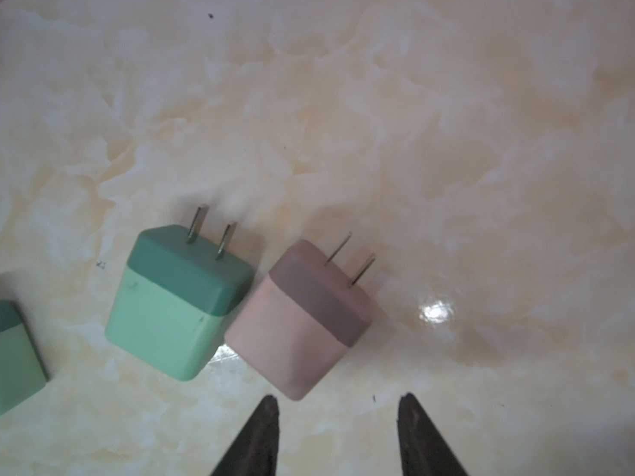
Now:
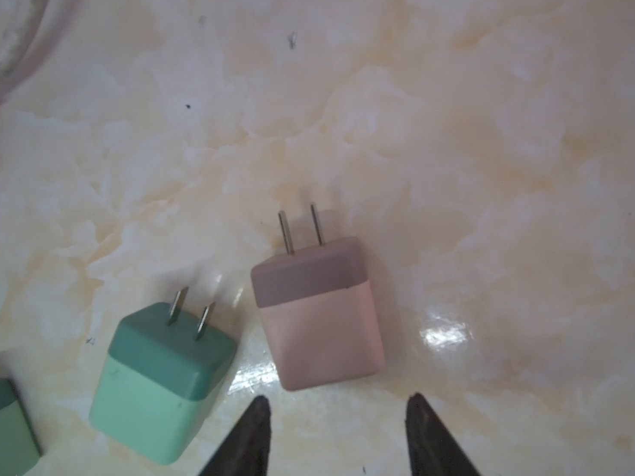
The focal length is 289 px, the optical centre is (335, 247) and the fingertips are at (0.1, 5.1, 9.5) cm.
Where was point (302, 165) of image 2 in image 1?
[330, 88]
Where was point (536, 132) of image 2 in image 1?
[569, 65]
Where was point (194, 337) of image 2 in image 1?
[214, 257]
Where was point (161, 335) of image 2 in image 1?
[182, 250]
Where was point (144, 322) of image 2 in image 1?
[164, 237]
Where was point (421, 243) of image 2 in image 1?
[447, 175]
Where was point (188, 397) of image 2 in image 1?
[210, 312]
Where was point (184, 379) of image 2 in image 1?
[206, 293]
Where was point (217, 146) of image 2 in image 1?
[241, 62]
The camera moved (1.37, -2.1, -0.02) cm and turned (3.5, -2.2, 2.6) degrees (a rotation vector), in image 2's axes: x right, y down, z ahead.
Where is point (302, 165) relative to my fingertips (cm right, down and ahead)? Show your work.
Match in image 1: (330, 88)
Lens distortion: small, but non-square pixels can throw off triangulation
Depth: about 12.2 cm
Right of the camera: about -1.4 cm
Down from the camera: about -3.2 cm
From the fingertips = (right, down, depth) - fingertips = (-1.4, -3.2, 12.2) - (0.1, 5.1, 9.5) = (-1.5, -8.3, 2.7) cm
Would the fingertips close on that exact spot? no
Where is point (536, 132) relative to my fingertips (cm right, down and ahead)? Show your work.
Match in image 1: (569, 65)
Lens distortion: small
Corrected for the turn = (569, 65) rotated by (-3.5, 2.2, -2.6) degrees = (571, 73)
Shift in y = 73 - 132 = -59 px
Pixels from centre = 73 - 247 = -174 px
Depth = (focal length * move down - pixels from centre * move ahead) / shift = (289 * (-2.1) - (-174) * (-0.02)) / (-59) = (-606.9 - 3.48) / (-59) = -610.38 / (-59) = 10.3 cm
Right of the camera: about 7.2 cm
Down from the camera: about -3.9 cm
From the fingertips = (right, down, depth) - fingertips = (7.2, -3.9, 10.3) - (0.1, 5.1, 9.5) = (7.1, -9.0, 0.8) cm
Would the fingertips close on that exact spot? no
